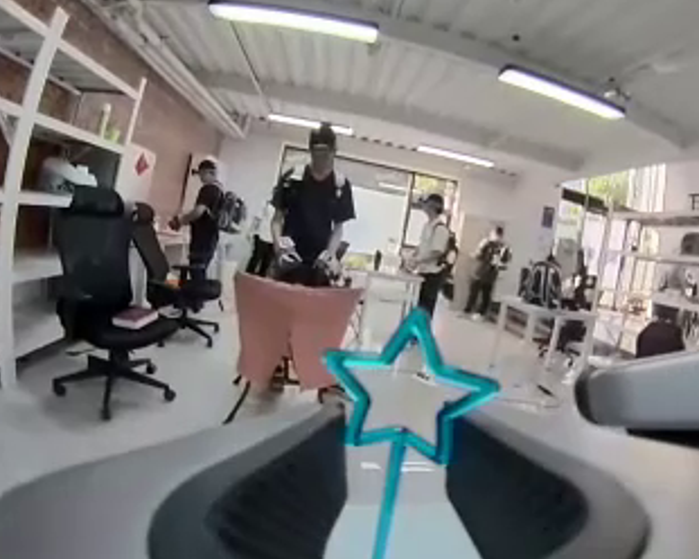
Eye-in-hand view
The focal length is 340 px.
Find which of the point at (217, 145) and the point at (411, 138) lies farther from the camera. The point at (217, 145).
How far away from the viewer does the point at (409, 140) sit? 4.34 m.
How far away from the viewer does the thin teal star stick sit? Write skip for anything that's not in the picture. 2.59 m.
